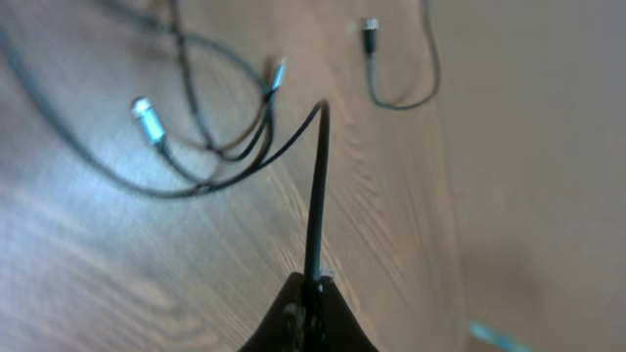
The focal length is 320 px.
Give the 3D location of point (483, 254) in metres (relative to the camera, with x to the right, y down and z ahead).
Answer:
(0.460, 0.211, 0.856)

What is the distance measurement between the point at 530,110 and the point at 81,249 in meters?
0.627

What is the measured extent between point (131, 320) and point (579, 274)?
2.883 feet

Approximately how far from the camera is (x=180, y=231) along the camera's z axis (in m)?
0.262

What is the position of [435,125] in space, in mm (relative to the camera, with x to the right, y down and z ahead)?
(237, -100, 617)

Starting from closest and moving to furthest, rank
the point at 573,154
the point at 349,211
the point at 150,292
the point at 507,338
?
the point at 150,292, the point at 349,211, the point at 573,154, the point at 507,338

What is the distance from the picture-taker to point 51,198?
7.65 inches

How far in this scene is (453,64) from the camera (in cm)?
54.8

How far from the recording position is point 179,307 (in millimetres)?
273

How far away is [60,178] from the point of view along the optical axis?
19.6cm

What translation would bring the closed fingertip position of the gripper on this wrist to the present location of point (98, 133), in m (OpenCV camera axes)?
(-0.141, -0.062, 0.111)

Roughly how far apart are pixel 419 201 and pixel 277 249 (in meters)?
0.366

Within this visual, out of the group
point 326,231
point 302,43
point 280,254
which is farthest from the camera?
point 326,231

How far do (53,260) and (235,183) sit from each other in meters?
0.141

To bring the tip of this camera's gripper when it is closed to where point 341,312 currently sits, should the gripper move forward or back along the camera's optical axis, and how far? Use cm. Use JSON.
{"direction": "back", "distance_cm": 2.7}

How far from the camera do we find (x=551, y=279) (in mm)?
771

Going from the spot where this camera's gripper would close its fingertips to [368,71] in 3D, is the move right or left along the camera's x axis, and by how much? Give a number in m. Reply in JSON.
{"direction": "right", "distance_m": 0.072}

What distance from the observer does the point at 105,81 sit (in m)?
0.205

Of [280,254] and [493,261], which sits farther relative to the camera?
[493,261]

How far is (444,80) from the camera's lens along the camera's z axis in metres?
0.578

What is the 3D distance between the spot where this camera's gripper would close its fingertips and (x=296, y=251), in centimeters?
28.5

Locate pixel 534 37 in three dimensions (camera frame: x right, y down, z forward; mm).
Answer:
(318, -201, 454)

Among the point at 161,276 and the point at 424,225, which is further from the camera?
the point at 424,225

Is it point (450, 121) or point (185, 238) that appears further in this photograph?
point (450, 121)

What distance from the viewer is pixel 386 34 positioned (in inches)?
17.25

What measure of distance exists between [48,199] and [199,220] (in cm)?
10.5

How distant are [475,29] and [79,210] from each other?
1.827ft
